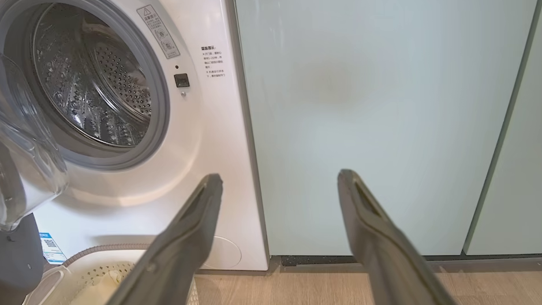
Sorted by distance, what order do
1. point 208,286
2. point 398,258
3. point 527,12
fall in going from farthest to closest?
point 208,286, point 527,12, point 398,258

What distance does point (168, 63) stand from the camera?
46.0 centimetres

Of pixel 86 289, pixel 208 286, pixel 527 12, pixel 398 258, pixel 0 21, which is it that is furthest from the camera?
pixel 208 286

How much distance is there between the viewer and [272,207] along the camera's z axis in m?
0.57

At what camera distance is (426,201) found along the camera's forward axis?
1.720 ft

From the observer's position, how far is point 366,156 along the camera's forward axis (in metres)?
0.49

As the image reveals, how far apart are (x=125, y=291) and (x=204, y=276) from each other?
71.0cm

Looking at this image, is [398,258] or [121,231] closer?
[398,258]

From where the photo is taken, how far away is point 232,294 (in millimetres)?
658

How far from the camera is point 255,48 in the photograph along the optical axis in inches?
16.37

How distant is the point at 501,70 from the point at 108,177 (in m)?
0.73

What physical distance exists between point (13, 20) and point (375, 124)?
61.8 centimetres

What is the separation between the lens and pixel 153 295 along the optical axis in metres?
0.07

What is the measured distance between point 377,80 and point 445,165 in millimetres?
205

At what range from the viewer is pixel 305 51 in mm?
411

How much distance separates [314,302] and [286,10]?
1.906 ft

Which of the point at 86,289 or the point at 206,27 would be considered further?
the point at 86,289

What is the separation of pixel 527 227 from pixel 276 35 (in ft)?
2.00

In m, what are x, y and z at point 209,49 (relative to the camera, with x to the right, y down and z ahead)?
(-0.093, -0.154, 0.422)

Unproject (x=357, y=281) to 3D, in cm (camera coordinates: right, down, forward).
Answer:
(20.1, 29.9, 65.8)

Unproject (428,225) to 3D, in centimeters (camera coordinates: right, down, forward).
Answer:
(31.4, 14.6, 55.5)

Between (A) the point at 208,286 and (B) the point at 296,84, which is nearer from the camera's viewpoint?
(B) the point at 296,84

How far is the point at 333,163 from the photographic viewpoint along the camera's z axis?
1.646 feet
